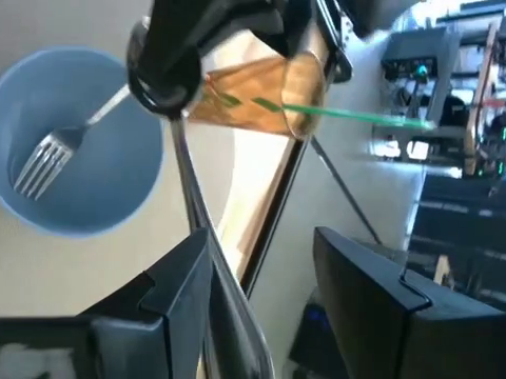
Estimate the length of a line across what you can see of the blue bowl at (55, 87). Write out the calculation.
True size ≈ 14.5 cm
Opposite edges: (15, 64), (119, 223)
Apparent size = √((119 − 15)² + (223 − 64)²) = 190 px
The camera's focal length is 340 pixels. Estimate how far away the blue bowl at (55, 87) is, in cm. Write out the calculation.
Distance from the camera = focal length × true size ÷ apparent size = 340 × 14.5 ÷ 190 = 25.9 cm
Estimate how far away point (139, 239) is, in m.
0.411
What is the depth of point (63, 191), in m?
0.315
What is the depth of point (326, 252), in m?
0.095
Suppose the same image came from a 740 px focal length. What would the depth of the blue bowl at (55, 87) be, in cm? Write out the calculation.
Distance from the camera = focal length × true size ÷ apparent size = 740 × 14.5 ÷ 190 = 56.5 cm
